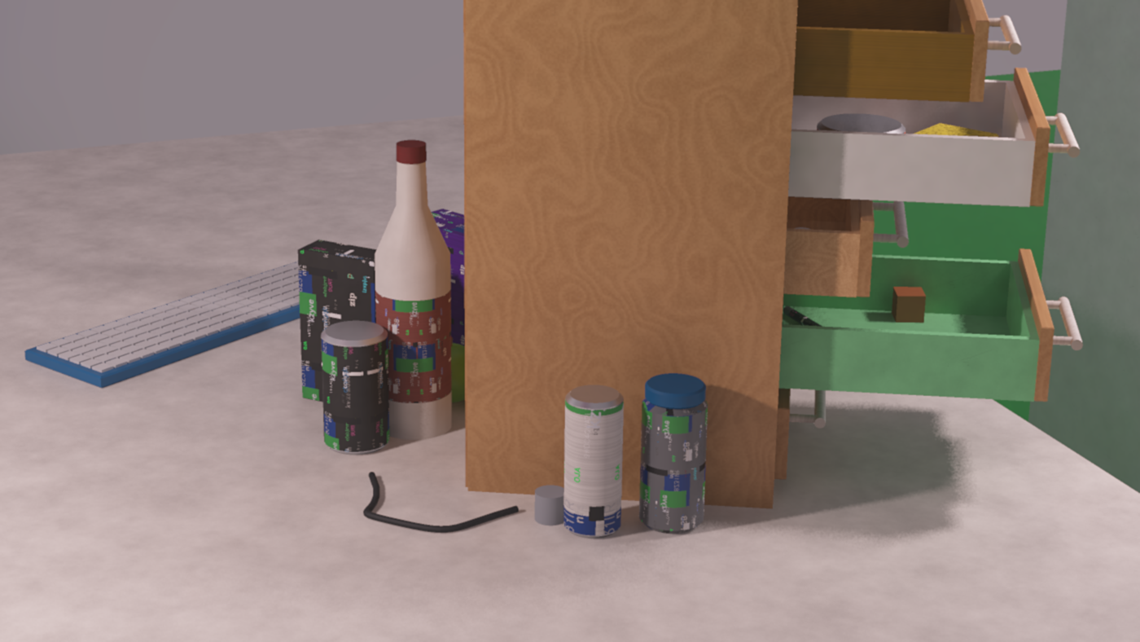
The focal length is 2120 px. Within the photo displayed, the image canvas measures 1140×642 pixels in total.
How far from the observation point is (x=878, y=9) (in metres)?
2.104

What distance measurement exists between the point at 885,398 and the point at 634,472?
390 mm

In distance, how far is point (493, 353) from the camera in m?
1.997

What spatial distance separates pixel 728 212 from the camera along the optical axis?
1.924 metres

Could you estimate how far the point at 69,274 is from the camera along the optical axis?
8.685ft

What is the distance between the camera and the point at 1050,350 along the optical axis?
1962mm

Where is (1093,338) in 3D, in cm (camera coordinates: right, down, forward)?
(102.8, 3.4, 417.5)

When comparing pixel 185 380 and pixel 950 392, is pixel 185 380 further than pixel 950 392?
Yes

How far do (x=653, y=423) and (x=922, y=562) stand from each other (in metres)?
0.272

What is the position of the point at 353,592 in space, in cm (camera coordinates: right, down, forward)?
(-18.8, 23.6, 184.4)

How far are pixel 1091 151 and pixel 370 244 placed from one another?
1.852 meters

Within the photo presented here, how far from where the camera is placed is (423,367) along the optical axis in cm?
213.9

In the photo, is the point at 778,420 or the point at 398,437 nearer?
the point at 778,420

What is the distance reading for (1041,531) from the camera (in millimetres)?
1978

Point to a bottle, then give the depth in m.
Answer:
(415, 305), 2.115 m

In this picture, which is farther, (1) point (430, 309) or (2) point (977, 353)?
(1) point (430, 309)

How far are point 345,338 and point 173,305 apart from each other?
0.472 m

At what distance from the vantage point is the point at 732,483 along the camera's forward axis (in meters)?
2.013
